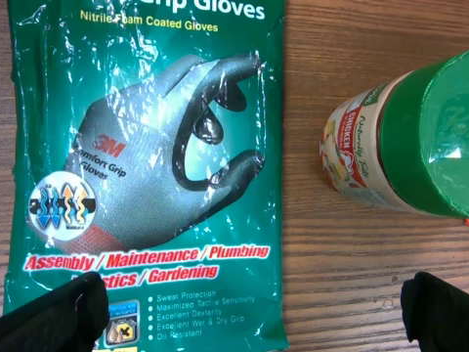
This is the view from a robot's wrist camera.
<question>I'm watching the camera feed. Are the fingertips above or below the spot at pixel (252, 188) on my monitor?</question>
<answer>below</answer>
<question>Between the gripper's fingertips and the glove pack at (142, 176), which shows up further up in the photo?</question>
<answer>the glove pack at (142, 176)</answer>
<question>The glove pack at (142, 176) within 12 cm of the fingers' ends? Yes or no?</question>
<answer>yes</answer>
